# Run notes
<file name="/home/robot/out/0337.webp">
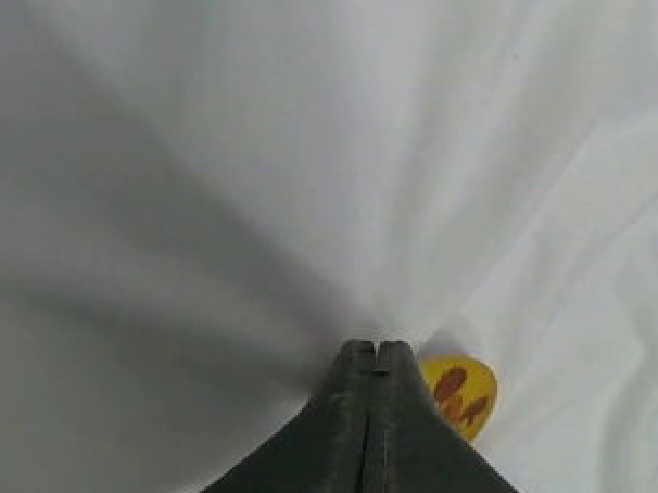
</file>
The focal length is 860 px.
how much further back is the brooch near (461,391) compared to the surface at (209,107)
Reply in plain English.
My estimate is 3.8 cm.
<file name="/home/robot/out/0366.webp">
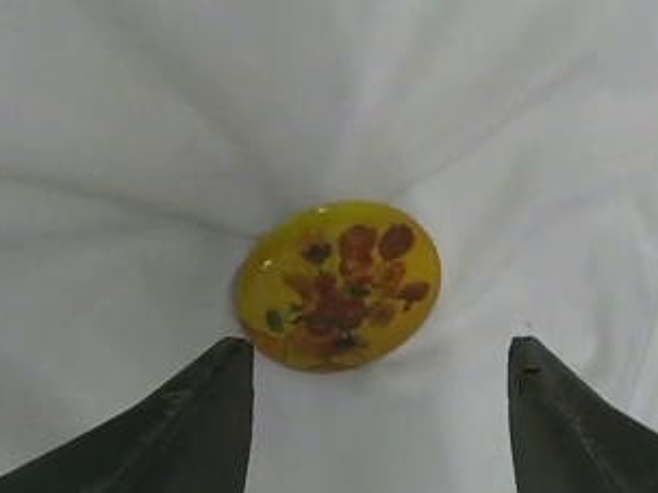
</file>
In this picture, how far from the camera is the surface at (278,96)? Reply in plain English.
17.3 cm or so.
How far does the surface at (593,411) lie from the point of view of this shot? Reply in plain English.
Roughly 10.5 cm from the viewpoint.
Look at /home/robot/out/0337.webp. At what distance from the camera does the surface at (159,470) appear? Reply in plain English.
Estimated at 15.2 cm.
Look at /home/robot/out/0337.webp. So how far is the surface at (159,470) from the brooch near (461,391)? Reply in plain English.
5.8 cm
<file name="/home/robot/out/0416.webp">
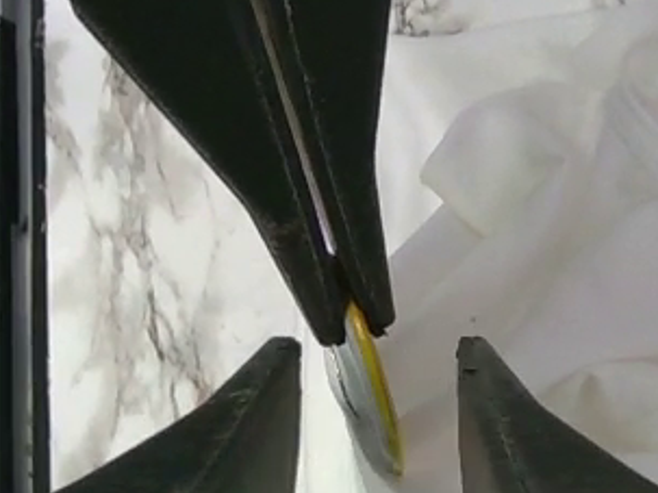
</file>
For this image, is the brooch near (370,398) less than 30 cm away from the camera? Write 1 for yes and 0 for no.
1
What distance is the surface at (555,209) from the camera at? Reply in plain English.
Looks like 20.1 cm.
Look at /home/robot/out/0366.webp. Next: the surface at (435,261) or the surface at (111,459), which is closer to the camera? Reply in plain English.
The closer one is the surface at (111,459).
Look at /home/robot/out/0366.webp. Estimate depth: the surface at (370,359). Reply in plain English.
19.3 cm, roughly.
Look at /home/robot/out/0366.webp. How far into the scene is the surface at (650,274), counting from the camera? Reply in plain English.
21.1 cm.
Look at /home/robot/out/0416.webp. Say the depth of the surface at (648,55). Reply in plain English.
About 24.5 cm from the camera.
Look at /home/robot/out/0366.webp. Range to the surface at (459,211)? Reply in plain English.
That's 19.1 cm.
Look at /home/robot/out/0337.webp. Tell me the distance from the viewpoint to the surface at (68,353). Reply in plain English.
13.4 cm or so.
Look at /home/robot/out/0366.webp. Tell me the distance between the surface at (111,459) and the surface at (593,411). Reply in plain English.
About 5.8 cm.
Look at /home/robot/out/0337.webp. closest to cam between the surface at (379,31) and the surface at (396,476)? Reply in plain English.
The surface at (396,476).
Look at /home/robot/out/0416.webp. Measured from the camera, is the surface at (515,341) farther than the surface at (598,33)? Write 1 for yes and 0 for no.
0
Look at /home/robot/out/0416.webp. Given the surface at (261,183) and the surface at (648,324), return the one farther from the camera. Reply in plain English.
I think the surface at (648,324).
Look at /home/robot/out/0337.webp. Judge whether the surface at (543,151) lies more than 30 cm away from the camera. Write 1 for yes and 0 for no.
0
